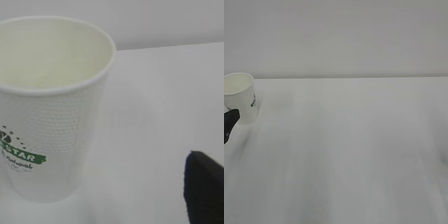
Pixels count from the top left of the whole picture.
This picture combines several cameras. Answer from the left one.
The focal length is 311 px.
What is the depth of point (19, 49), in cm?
21.8
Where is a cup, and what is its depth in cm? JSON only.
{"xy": [42, 115], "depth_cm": 16.2}
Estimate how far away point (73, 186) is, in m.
0.235
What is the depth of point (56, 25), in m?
0.218
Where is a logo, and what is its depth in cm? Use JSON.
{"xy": [10, 148], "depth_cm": 19.1}
